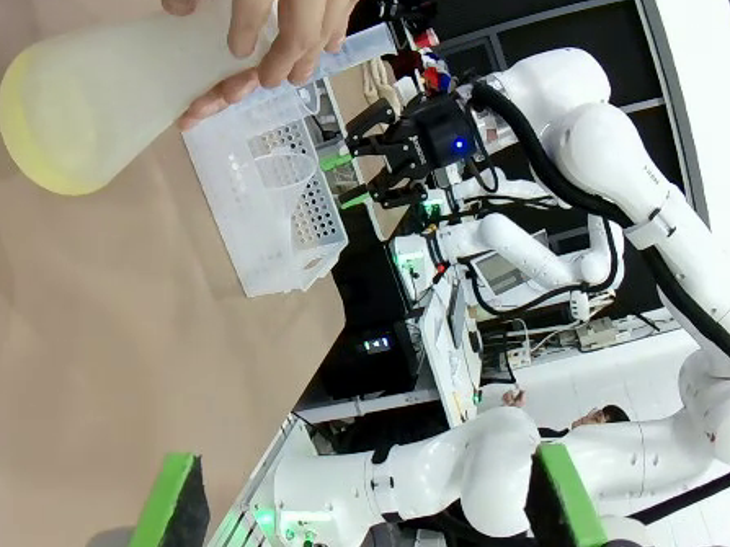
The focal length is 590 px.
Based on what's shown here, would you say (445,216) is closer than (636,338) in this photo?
Yes

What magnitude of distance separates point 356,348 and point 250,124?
2.392 metres

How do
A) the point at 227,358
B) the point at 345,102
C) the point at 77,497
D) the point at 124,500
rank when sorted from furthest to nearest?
the point at 345,102 → the point at 227,358 → the point at 124,500 → the point at 77,497

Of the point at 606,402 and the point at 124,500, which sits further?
the point at 606,402

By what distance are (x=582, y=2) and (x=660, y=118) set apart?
103.0cm

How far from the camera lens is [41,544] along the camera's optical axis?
1.031 feet

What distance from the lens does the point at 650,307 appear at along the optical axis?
14.528 feet

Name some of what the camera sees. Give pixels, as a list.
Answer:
- flask [95, 93]

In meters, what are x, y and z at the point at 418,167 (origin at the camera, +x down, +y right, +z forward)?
(-0.125, 0.063, 0.685)

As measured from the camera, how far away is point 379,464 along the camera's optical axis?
0.803 metres

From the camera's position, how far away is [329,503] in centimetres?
80.1

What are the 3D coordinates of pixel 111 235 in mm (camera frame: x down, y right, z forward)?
(-33, -216, 473)

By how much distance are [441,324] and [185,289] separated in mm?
1620

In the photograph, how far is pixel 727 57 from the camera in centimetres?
349.1

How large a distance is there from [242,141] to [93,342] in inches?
11.12

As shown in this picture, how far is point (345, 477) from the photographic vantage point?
2.654 ft

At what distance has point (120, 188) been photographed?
0.500 metres

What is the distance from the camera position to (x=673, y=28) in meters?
3.545
